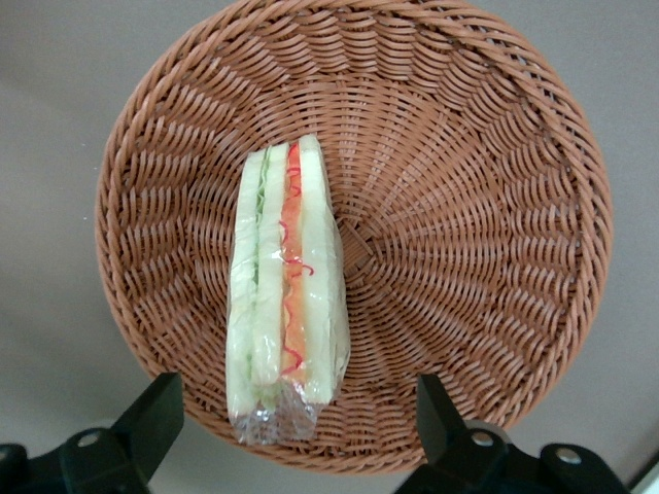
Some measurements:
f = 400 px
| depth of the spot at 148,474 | 0.12 m |
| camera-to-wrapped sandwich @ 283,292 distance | 0.19 m |
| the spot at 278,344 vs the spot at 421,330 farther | the spot at 421,330 |
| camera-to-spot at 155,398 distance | 0.13 m |
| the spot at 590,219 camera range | 0.20 m |
